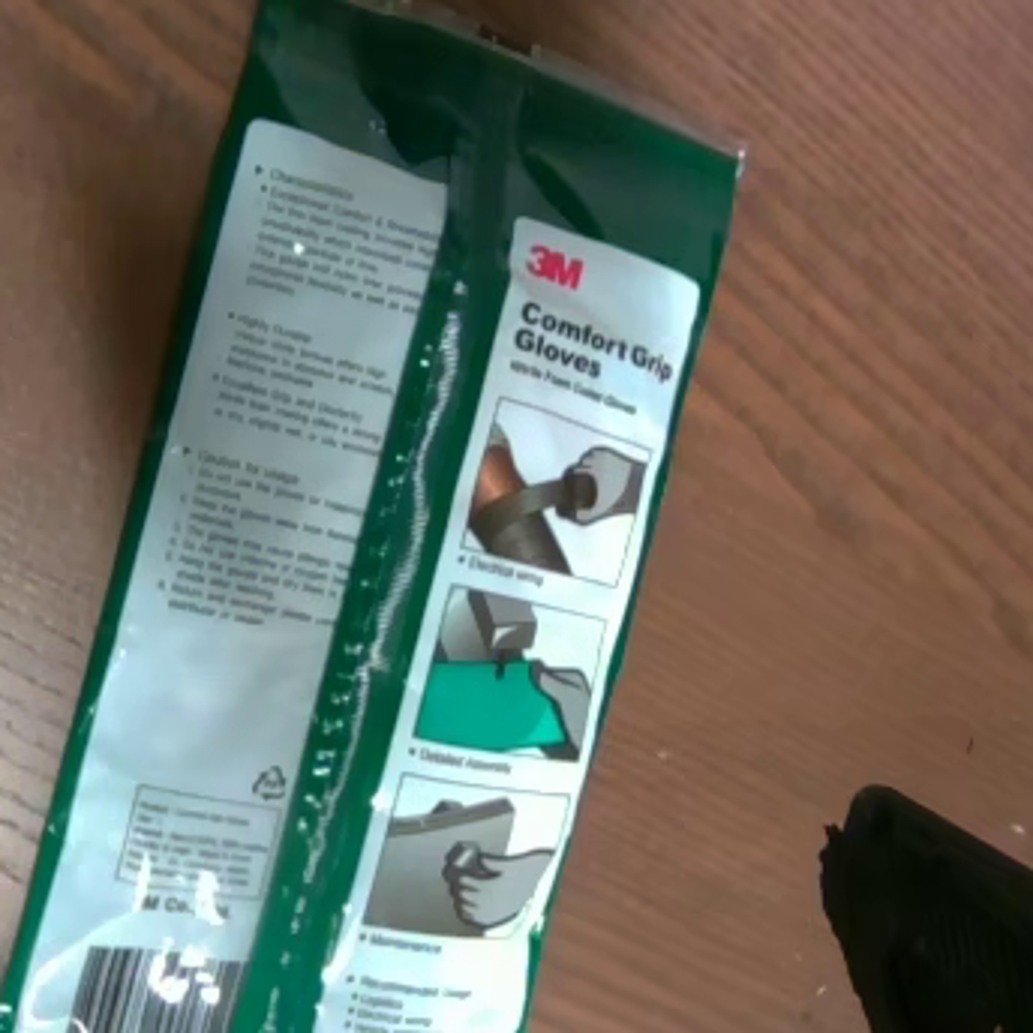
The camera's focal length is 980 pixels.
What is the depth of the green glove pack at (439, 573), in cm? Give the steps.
True size ≈ 13.2 cm
Endpoints: (135, 495), (627, 621)
Apparent size = √((627 - 135)² + (621 - 495)²) = 508 px
Distance = focal length · true size / apparent size = 980 · 13.2 / 508 = 25.5 cm
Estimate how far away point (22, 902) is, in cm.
23.1
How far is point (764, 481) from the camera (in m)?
0.289
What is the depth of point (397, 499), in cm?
23.8
